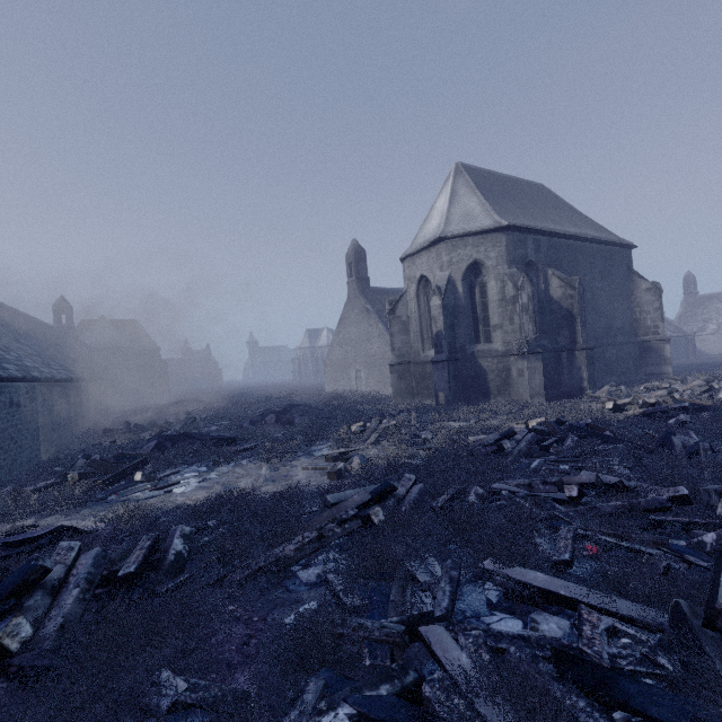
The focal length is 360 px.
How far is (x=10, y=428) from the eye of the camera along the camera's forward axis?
33.9 ft

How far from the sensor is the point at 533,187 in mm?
20391

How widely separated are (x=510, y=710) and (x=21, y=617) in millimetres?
3622

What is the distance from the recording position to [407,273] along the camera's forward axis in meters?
17.8

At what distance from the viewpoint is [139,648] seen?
8.96ft

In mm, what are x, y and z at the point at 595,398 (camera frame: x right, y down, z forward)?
(9017, 1456, 13906)

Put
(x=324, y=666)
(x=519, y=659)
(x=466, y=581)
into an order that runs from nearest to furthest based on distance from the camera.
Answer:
1. (x=519, y=659)
2. (x=324, y=666)
3. (x=466, y=581)

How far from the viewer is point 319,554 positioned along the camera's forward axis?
4.43m

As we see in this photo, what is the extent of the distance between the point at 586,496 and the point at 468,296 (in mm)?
11890

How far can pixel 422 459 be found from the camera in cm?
758

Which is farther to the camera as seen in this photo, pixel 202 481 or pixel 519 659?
pixel 202 481

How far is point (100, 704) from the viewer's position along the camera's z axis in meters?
2.27

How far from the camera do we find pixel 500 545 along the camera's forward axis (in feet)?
13.0

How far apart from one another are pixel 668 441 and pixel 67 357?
27961mm

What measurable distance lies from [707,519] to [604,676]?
287 cm

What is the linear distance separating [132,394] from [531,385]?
4321 centimetres

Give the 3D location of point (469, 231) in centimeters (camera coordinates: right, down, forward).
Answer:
(462, -549, 1534)

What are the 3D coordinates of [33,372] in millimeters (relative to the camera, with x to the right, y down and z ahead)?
(-11078, 400, 12203)

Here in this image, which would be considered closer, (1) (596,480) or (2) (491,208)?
(1) (596,480)

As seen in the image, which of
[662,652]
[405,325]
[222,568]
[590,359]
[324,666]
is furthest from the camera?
[405,325]

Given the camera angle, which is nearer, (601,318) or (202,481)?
(202,481)

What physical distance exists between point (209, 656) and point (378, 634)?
1353mm

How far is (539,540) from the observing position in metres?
4.14
